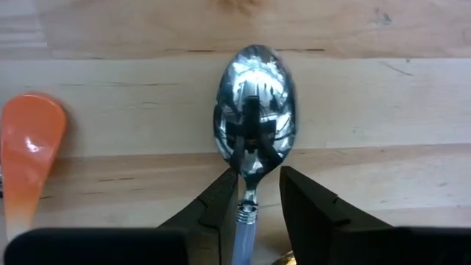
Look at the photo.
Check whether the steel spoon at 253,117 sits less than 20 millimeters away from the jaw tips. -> Nope
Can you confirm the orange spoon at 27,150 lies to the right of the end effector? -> Nope
